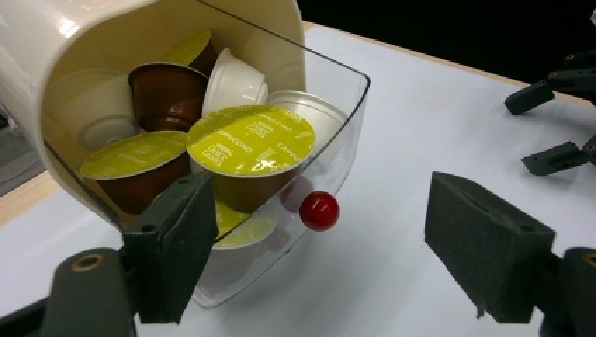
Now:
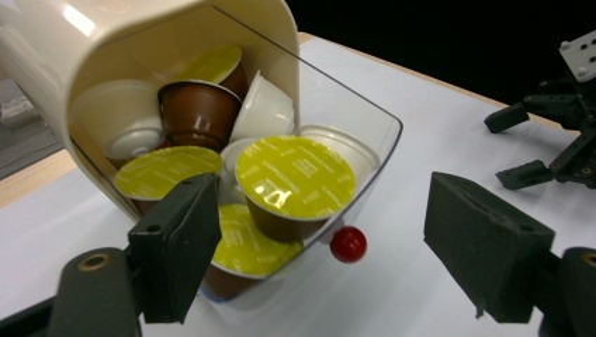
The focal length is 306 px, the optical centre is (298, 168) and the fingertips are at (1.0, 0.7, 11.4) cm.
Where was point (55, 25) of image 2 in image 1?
[36, 31]
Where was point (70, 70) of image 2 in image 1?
[43, 73]
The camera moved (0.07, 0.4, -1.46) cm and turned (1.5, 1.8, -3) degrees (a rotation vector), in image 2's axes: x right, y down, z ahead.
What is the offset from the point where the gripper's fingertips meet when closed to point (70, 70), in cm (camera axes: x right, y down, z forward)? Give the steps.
In image 1: (43, 73)
Lens distortion: small
Without the rotation = (43, 73) rotated by (-1.5, -1.8, 3) degrees = (34, 66)
Shift in x = 34 - 70 = -36 px
Pixels from centre = 34 - 298 = -264 px
Depth = (focal length * move right - pixels from centre * move ahead) / shift = (306 * 0.07 - (-264) * (-1.46)) / (-36) = (21.42 - 385.44) / (-36) = -364.02 / (-36) = 10.1 cm
Right of the camera = (x - centre x) * depth / focal length = (70 - 298) * 10.1 / 306 = -7.5 cm
Down from the camera = (y - centre y) * depth / focal length = (70 - 168) * 10.1 / 306 = -3.2 cm
From the fingertips = (right, down, depth) - fingertips = (-7.5, -3.2, 10.1) - (1.0, 0.7, 11.4) = (-8.5, -3.9, -1.3) cm
Would the fingertips close on that exact spot? no
